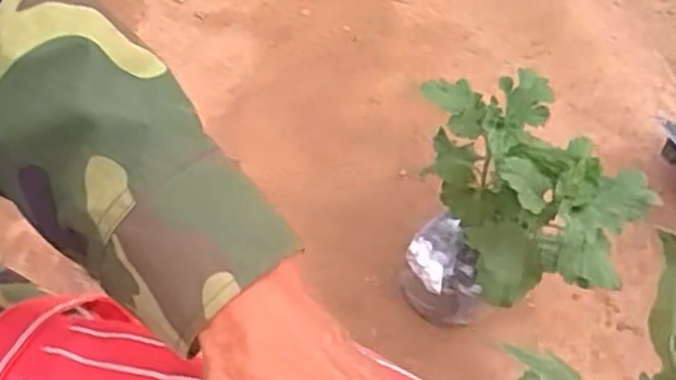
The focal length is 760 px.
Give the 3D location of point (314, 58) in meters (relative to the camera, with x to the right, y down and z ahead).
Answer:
(-0.038, -0.210, 1.200)

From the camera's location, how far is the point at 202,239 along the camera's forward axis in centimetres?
31.5

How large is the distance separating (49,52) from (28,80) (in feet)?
0.050

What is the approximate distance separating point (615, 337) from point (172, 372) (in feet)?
2.276

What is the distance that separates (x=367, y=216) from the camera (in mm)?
1023

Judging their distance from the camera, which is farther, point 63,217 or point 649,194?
point 649,194

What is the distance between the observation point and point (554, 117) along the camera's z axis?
120.6 centimetres

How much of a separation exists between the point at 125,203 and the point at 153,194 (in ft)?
0.045

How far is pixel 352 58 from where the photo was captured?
1218 millimetres

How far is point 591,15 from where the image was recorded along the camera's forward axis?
131.0 cm

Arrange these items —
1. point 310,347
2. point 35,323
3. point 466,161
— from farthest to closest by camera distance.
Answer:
point 466,161 → point 35,323 → point 310,347

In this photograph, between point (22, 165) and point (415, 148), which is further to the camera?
point (415, 148)

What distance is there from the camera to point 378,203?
1032 millimetres

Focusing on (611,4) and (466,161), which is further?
(611,4)

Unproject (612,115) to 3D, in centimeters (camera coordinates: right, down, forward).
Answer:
(41.8, -11.4, 116.0)

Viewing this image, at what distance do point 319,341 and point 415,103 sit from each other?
83.5 cm

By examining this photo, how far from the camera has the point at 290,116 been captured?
114.0cm

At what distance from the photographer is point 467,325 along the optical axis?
90.7cm

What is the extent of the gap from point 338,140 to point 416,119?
11.7 centimetres

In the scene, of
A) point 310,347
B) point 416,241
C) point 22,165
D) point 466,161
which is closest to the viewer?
point 310,347

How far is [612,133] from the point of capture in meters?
1.152

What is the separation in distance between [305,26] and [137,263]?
0.957m

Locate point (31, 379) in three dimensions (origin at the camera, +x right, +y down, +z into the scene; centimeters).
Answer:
(-16.4, 10.2, 40.4)
